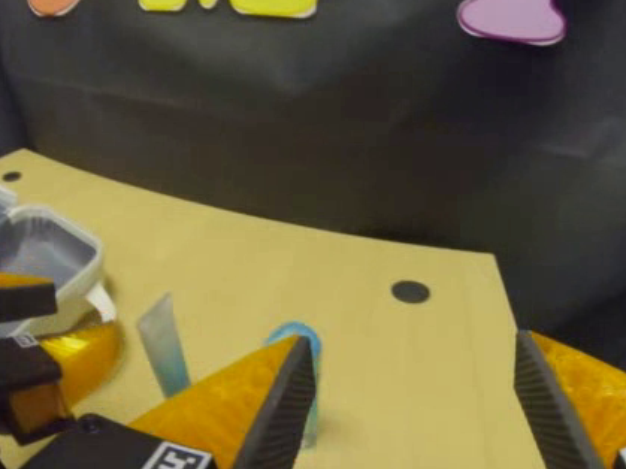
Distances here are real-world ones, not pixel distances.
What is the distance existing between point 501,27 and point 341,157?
0.357m

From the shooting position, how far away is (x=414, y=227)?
2.767 ft

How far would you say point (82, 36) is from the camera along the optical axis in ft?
2.845

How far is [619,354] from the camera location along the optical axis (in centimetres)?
90.0

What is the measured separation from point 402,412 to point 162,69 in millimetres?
744

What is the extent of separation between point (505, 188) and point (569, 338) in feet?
1.347

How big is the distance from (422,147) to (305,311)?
362mm

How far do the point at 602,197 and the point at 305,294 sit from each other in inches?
21.30

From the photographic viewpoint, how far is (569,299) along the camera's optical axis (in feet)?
2.788

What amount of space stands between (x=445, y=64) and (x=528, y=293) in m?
0.502

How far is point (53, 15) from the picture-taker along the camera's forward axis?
2.862 feet

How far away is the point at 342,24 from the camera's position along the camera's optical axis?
70.1 cm

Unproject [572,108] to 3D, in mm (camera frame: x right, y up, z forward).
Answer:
(421, 231, 694)

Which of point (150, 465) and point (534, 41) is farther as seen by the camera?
point (534, 41)

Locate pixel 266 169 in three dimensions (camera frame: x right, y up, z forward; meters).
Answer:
(-0.083, 0.129, 0.858)

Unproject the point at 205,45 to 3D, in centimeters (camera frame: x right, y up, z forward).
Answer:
(-19.8, 36.2, 78.0)

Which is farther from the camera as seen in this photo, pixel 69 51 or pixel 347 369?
pixel 69 51

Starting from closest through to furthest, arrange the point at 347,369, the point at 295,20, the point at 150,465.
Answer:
1. the point at 150,465
2. the point at 347,369
3. the point at 295,20

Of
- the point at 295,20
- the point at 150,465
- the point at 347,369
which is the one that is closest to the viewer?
the point at 150,465

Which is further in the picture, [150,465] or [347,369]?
[347,369]

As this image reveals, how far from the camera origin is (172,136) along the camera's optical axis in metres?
0.877

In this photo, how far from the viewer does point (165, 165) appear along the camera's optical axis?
2.981ft

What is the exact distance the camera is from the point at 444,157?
2.547 feet
